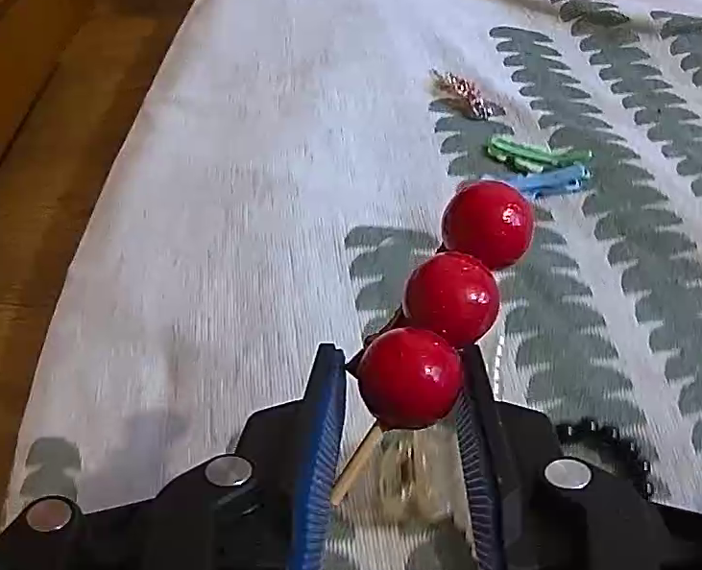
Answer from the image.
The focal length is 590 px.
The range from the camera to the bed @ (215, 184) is 13 in.
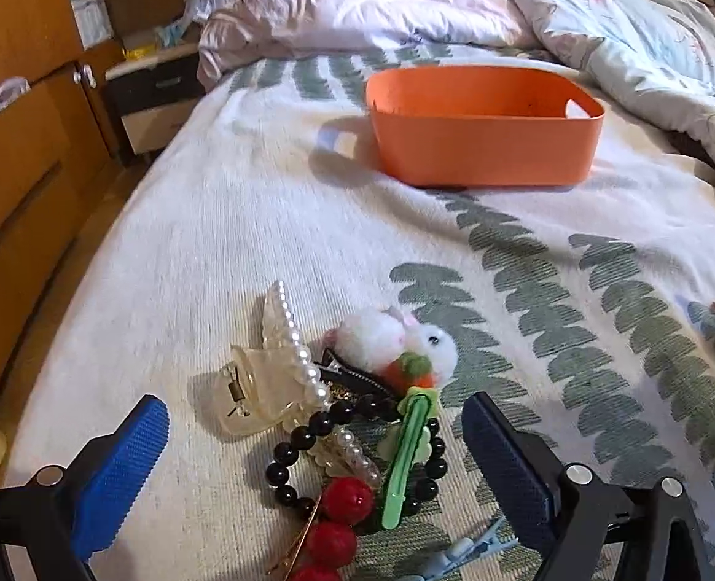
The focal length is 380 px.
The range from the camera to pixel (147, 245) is 10 in.
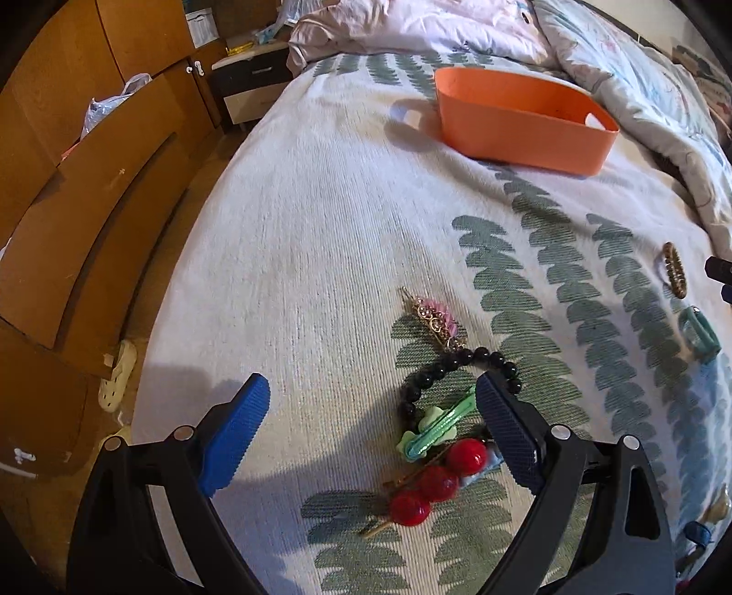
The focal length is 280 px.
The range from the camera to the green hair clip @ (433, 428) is 5 in.
